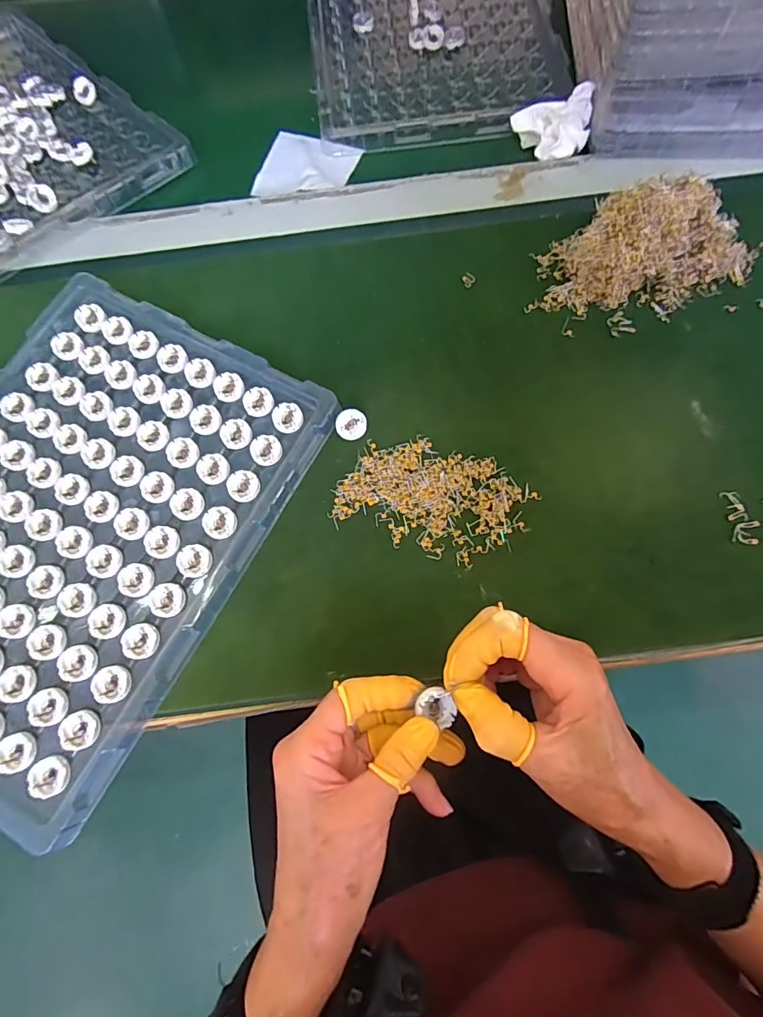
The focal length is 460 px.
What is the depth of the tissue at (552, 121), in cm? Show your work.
Edge pixels: (510, 126), (594, 89)
True size ≈ 8.6 cm
Size in pixels = √((594 − 510)² + (126 − 89)²) = 92 px
Depth = focal length × true size ÷ size in pixels = 460 × 8.6 ÷ 92 = 43.0 cm
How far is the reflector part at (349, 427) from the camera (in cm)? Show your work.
Edge pixels: (350, 408), (350, 441)
True size ≈ 2.6 cm
Size in pixels = 441 − 408 = 33 px
Depth = focal length × true size ÷ size in pixels = 460 × 2.6 ÷ 33 = 36.2 cm
